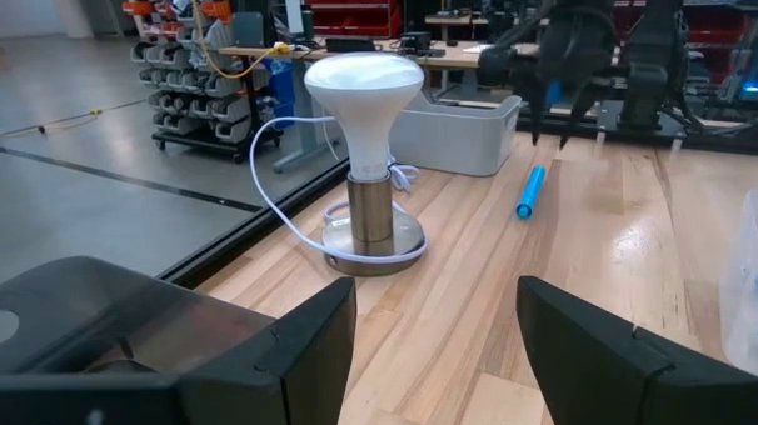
What distance lies between the lamp at [365, 85] and the tips of the gripper (centimetres)? About 22.2 centimeters.
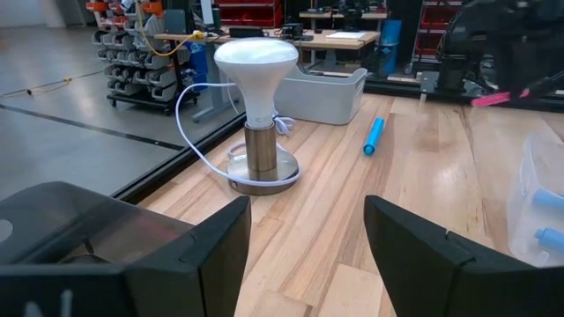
What distance lies between the lamp at [256, 61] and the tips of the gripper (centimetres)? About 22.3 centimeters.
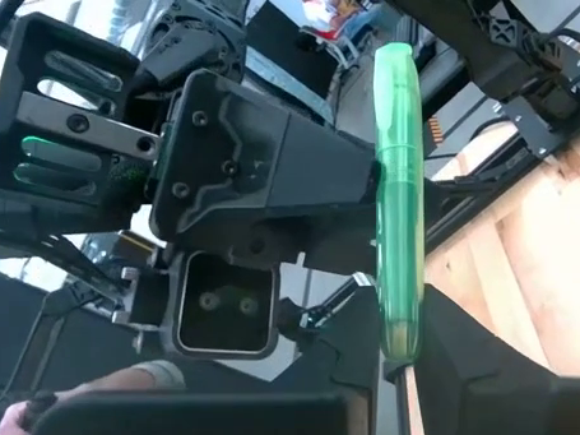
What distance lies between the green marker at [397, 91] and the tips of the gripper (centimetres)? About 5.4 centimeters.
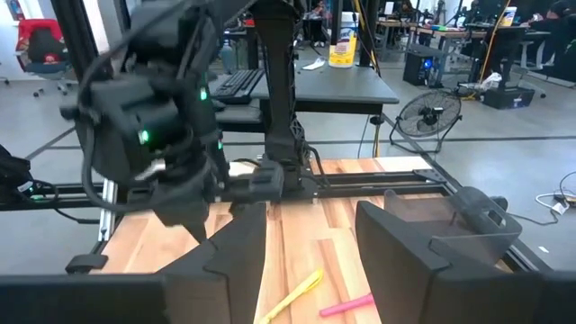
What distance lies between the pink marker at [335, 309] and the tips of the gripper (centimetres)? About 37.7 centimeters.
